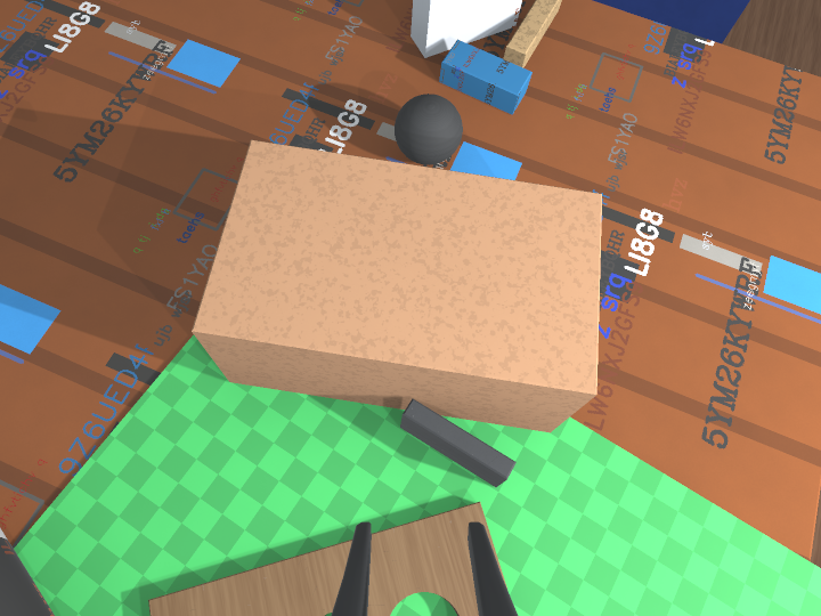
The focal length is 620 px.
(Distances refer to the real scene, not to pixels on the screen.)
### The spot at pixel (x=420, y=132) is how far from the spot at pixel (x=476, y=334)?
5.6 in

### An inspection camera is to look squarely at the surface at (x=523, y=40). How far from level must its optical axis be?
89 deg

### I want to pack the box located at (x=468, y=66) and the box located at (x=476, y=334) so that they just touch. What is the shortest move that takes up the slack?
4.1 in

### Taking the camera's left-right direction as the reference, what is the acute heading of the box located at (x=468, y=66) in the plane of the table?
28 deg

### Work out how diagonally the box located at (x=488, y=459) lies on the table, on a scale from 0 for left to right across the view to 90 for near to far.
32 deg

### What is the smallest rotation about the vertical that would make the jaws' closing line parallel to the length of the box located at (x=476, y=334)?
9 deg

